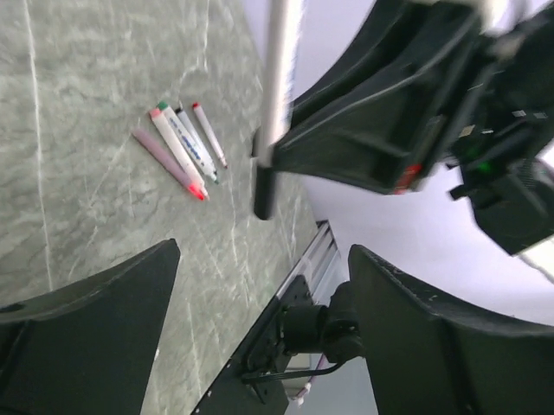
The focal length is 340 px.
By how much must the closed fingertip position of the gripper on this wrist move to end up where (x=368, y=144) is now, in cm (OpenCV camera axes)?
(5.3, -5.1, 2.5)

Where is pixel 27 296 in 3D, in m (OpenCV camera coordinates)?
(-0.163, 0.057, 0.219)

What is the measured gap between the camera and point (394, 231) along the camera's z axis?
2.193ft

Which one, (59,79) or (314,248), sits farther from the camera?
(314,248)

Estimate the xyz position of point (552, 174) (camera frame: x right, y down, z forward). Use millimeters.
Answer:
(213, -27, 258)

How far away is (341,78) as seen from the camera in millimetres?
172

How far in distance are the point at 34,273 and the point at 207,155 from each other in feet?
0.722

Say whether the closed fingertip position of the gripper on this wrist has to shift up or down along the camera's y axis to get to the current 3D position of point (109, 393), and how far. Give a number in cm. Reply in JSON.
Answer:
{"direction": "down", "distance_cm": 3.2}

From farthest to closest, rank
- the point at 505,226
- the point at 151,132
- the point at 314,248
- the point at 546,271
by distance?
the point at 314,248, the point at 151,132, the point at 546,271, the point at 505,226

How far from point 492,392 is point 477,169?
9.69 inches

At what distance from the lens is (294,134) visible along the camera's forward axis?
0.150m

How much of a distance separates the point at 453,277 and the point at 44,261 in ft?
2.188

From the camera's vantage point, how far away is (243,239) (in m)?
0.444

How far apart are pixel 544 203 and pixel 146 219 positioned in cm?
32.2

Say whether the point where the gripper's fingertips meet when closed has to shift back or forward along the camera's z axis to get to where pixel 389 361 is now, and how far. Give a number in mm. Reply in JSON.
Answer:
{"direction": "back", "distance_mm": 57}

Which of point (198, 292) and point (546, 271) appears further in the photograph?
point (198, 292)

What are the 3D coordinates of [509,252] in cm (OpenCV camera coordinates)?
(18.7, 3.4, 26.8)

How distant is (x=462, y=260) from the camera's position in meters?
0.637

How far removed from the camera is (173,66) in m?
0.390

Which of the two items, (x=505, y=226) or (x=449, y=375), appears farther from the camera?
(x=505, y=226)

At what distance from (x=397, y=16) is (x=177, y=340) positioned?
30.8 centimetres

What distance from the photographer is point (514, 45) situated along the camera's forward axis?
165 mm

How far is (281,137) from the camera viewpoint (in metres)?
0.150

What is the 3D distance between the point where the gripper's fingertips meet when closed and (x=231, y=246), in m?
0.276

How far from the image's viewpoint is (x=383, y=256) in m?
0.699

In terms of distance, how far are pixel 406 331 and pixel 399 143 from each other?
4.94 inches

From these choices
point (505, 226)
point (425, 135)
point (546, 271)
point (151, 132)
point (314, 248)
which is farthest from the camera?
point (314, 248)
